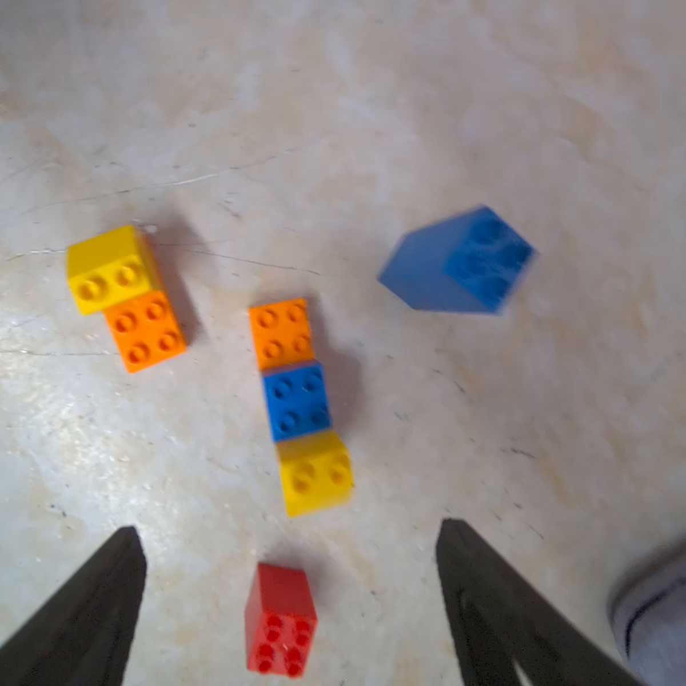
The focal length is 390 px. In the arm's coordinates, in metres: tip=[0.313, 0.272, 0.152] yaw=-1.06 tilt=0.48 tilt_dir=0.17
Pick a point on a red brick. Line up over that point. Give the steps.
Red brick: at (281, 621)
Going straight down, the gripper lands at: (249, 421)
Offset right in the image ≈ 0.015 m
Offset up in the image ≈ -0.093 m
Image right, in the arm's axes = (cos(yaw), sin(yaw)) = (cos(-1.06), sin(-1.06)) = (0.489, -0.872)
Image up, in the arm's axes = (-sin(yaw), cos(yaw)) = (0.872, 0.489)
Move = offset right × image right + offset up × image up = 0.015 × (0.489, -0.872) + (-0.093) × (0.872, 0.489) = (-0.074, -0.059) m
Goal = tip + move = (0.313, 0.272) + (-0.074, -0.059) = (0.239, 0.213) m
Distance to move = √((-0.074)² + (-0.059)²) = 0.095 m
Lined up already (within 0.02 m)? 0.095 ≥ 0.02, so no
